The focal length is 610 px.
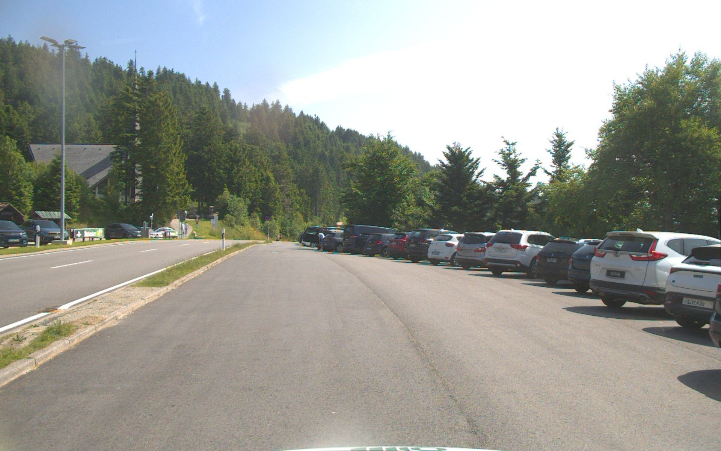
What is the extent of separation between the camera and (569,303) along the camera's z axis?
13.0 meters

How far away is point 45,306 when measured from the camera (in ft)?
34.6

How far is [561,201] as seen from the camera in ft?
97.6

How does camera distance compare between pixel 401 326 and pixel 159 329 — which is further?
pixel 401 326

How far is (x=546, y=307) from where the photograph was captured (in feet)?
40.4

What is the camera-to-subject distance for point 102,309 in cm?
986

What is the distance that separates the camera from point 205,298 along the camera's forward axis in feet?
40.4

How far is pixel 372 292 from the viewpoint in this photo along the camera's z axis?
45.7 ft

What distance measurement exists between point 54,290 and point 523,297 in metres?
10.4

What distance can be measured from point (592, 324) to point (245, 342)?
5789mm

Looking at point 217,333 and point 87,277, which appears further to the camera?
point 87,277

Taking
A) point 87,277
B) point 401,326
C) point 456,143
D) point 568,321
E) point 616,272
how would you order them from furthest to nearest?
point 456,143 > point 87,277 > point 616,272 > point 568,321 > point 401,326

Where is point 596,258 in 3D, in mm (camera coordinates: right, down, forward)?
(4920, 754, 12973)

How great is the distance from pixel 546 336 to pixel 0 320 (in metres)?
8.05

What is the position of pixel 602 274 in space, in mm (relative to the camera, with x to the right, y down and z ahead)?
(4962, 1054, 12769)

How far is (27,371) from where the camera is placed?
5916mm

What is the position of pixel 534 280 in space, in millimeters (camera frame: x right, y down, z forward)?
(5645, 1862, 20313)

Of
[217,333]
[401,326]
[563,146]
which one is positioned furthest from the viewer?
[563,146]

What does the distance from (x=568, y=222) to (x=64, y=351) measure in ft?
91.4

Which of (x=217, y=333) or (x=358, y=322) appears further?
(x=358, y=322)

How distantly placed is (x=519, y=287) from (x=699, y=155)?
10419 millimetres

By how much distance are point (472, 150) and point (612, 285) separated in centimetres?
3215

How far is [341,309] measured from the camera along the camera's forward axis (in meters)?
11.0
